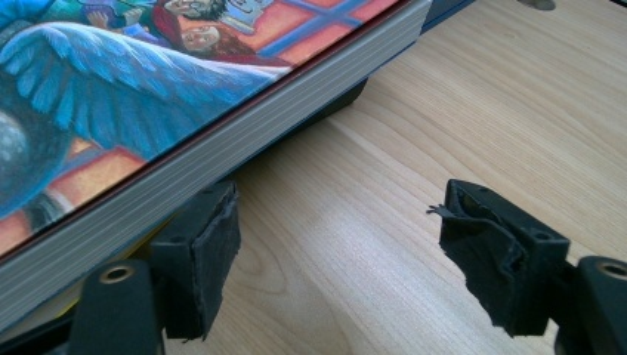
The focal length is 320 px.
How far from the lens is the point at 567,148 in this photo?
0.694 feet

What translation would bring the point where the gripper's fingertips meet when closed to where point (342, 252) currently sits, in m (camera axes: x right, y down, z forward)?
(0.005, 0.028, 0.038)

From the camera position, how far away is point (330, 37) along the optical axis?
0.339ft

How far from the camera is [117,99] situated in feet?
0.280

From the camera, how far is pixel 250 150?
10.4 centimetres

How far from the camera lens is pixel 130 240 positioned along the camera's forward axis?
87 mm

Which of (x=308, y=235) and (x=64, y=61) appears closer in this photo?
(x=64, y=61)

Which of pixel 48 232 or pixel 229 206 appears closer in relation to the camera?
pixel 48 232

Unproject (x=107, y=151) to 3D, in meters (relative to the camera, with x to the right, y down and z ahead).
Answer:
(-0.048, -0.006, 0.075)

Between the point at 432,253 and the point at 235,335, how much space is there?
0.316ft

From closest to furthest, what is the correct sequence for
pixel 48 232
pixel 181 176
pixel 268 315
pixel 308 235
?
1. pixel 48 232
2. pixel 181 176
3. pixel 268 315
4. pixel 308 235

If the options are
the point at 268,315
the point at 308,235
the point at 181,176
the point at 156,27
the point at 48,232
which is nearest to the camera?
the point at 48,232

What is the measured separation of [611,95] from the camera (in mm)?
254

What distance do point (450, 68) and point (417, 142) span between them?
0.088 m

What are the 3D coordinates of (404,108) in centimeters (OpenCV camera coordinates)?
(6.0, -4.5, 21.2)

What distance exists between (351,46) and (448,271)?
0.365ft

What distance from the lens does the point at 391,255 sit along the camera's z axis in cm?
15.2

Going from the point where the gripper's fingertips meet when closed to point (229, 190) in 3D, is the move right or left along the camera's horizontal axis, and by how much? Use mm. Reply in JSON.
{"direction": "left", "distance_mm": 31}

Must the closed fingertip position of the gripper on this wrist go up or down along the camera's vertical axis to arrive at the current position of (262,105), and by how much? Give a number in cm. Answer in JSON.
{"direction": "up", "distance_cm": 2.7}

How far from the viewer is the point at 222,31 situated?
0.105 meters

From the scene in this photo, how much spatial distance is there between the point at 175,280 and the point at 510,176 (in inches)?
7.67

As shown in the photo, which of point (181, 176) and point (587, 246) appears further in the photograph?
point (587, 246)

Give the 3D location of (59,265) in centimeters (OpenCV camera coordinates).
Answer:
(-5.7, 2.0, 7.2)

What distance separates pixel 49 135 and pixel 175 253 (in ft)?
0.156

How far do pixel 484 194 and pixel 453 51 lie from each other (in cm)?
21.4

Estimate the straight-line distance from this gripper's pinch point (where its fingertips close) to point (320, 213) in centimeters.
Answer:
4.9

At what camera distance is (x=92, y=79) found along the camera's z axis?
0.090 m
